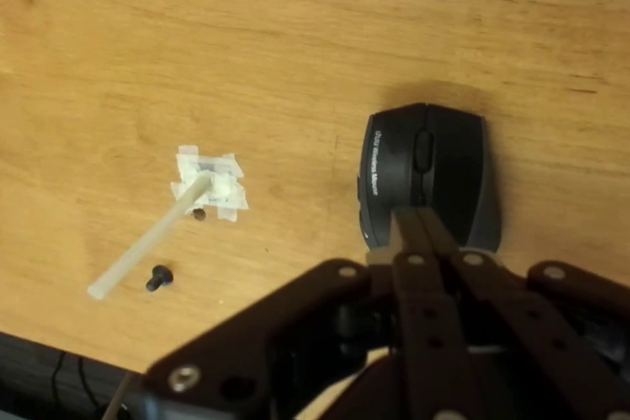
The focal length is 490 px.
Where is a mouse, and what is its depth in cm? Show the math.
Pixel: (426, 161)
Endpoints: (359, 174), (494, 178)
Size in the image = √((494 - 359)² + (178 - 174)²) = 135 px
Physical size ≈ 6.5 cm
Depth = focal length · physical size / size in the image = 490 · 6.5 / 135 = 23.6 cm
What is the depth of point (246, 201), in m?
0.294
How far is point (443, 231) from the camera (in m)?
0.147
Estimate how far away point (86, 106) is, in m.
0.297
